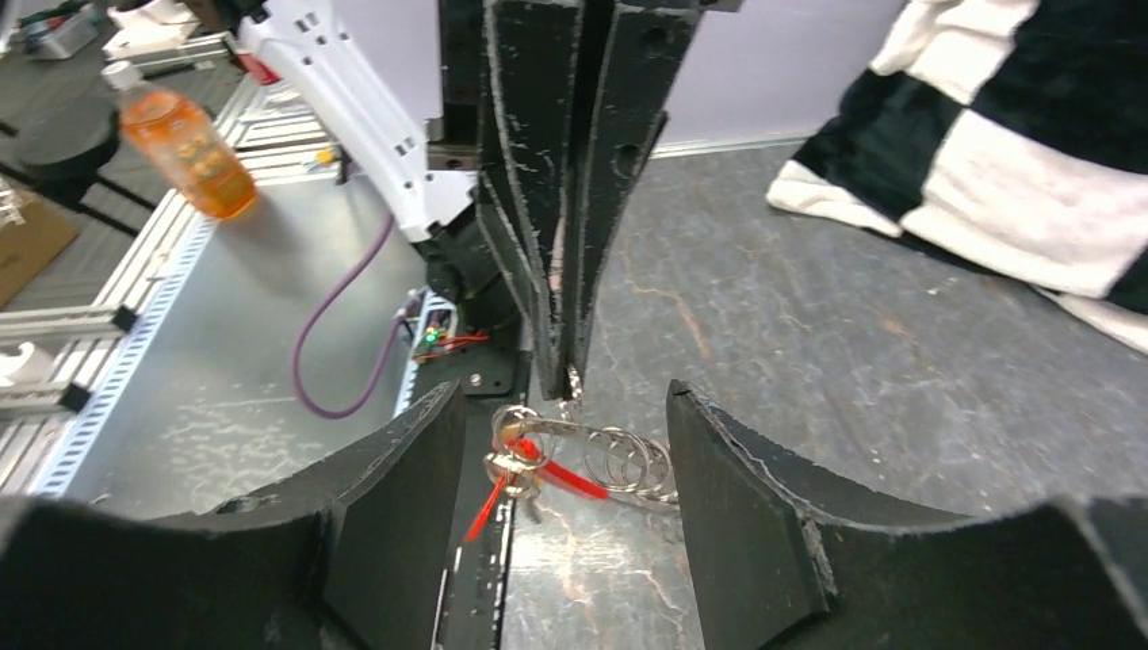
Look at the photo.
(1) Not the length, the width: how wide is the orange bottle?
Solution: roughly 0.087 m
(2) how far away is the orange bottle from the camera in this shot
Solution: It's roughly 0.681 m from the lens.
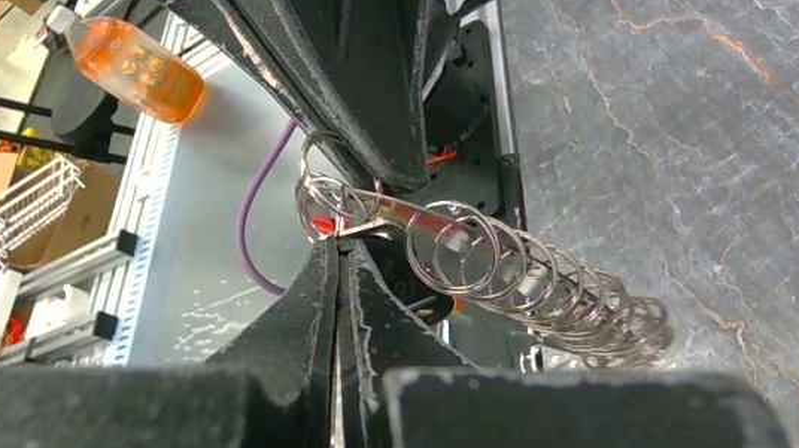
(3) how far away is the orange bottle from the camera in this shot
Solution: It's roughly 0.777 m from the lens.
